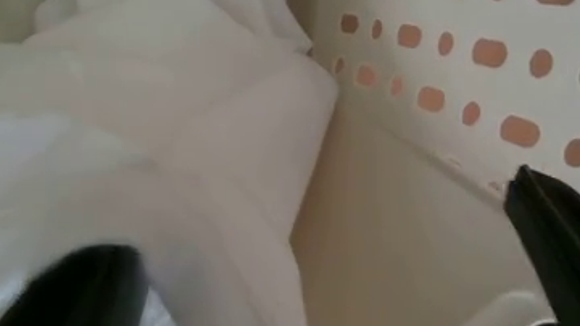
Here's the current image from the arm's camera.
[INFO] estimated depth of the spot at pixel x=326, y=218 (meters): 0.346
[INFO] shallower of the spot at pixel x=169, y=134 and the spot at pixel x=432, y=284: spot at pixel x=432, y=284
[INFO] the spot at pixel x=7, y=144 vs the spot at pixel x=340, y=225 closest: spot at pixel x=7, y=144
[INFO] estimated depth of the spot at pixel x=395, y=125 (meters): 0.350
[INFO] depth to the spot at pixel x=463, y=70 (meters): 0.311
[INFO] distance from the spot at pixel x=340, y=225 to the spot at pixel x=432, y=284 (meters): 0.083
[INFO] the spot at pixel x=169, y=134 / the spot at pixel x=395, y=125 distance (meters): 0.146
